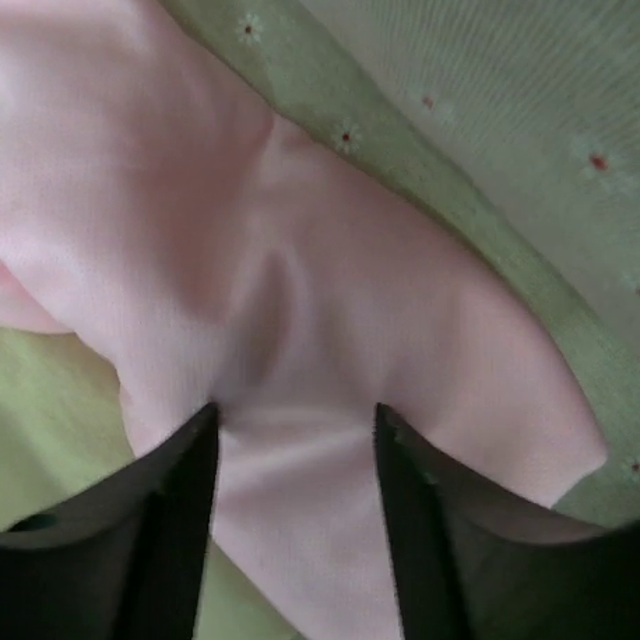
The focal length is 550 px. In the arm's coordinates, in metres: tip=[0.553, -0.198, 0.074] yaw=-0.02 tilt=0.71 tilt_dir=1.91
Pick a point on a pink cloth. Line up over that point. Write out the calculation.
Pink cloth: at (70, 171)
Spot straight below the gripper: (295, 413)
Error right in the image ~ -0.054 m
Error up in the image ~ 0.064 m
Image right, in the arm's axes = (cos(yaw), sin(yaw)) = (cos(-0.02), sin(-0.02)) = (1.000, -0.020)
Image up, in the arm's axes = (-sin(yaw), cos(yaw)) = (0.020, 1.000)
Move = error right * image right + error up * image up = -0.054 * (1.000, -0.020) + 0.064 * (0.020, 1.000) = (-0.053, 0.065) m
New position = tip + move = (0.553, -0.198) + (-0.053, 0.065) = (0.500, -0.133) m
Distance to move = sqrt((-0.053)**2 + 0.065**2) = 0.084 m
Lined up already (within 0.02 m)? 0.084 >= 0.02, so no
